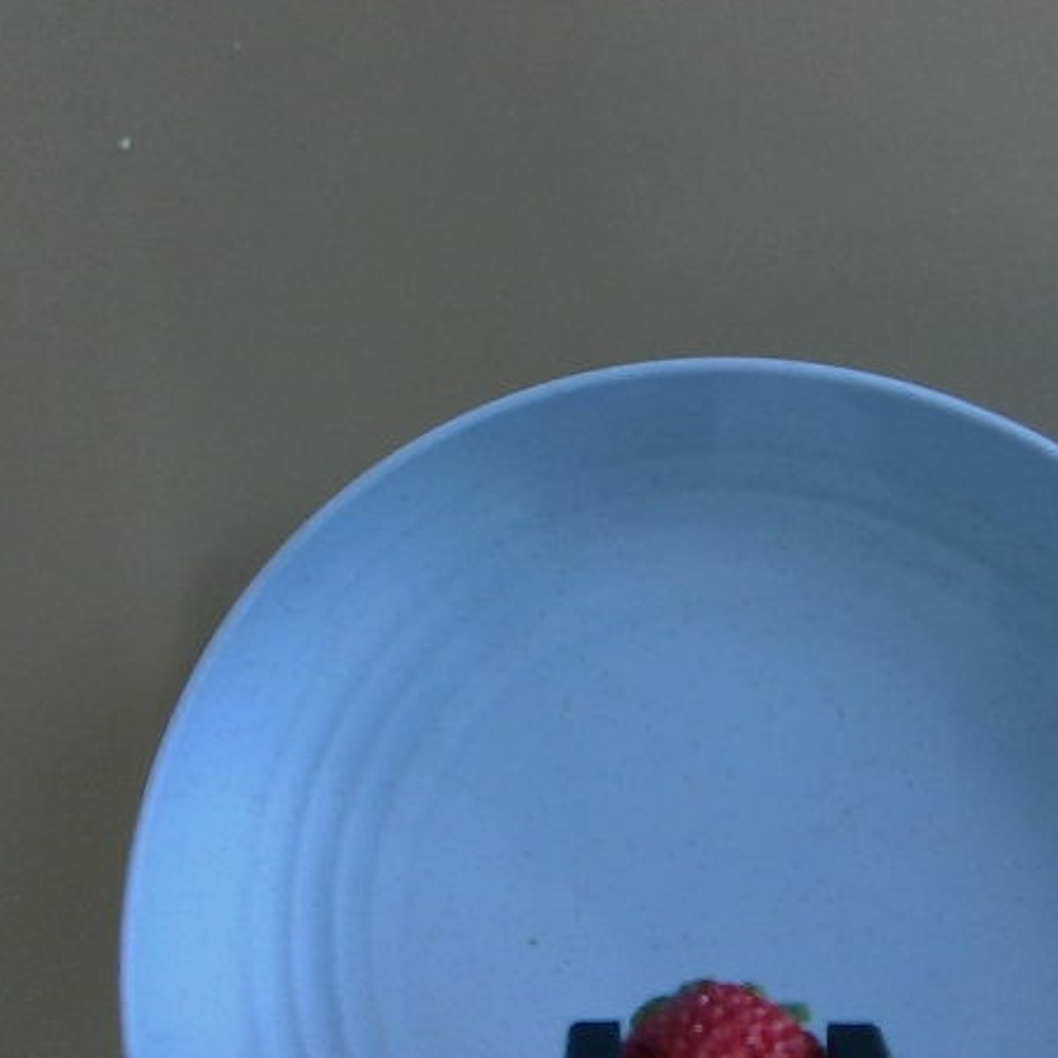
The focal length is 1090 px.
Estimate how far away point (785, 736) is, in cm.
20.7
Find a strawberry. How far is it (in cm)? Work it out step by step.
Pixel: (708, 1021)
Edge pixels: (635, 1019), (799, 1019)
Size in the image = 799 − 635 = 164 px
True size ≈ 2.1 cm
Distance from the camera = focal length × true size ÷ size in the image = 1090 × 2.1 ÷ 164 = 14.0 cm
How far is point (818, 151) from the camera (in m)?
0.216
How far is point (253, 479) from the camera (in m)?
0.239
